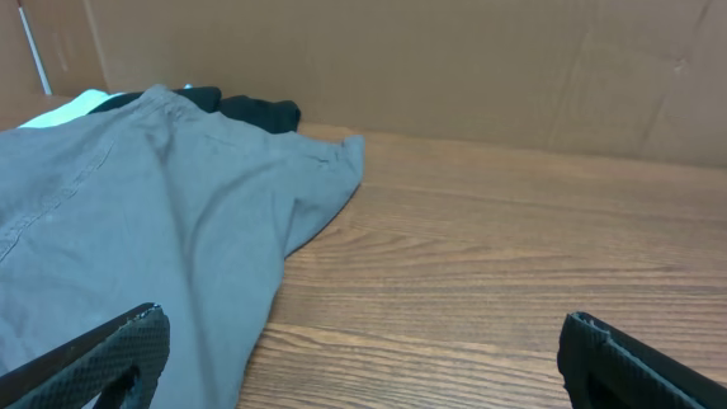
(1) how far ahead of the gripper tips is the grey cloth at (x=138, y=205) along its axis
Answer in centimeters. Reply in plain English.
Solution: Measured along the approach axis, the fingertips are short of the grey cloth at (x=138, y=205) by 20.0 centimeters.
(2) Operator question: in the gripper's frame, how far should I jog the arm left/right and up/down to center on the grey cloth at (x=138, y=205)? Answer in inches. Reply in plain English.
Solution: The in-plane displacement from the gripper axis to the grey cloth at (x=138, y=205) amounts to 6.8 inches left and 3.2 inches down.
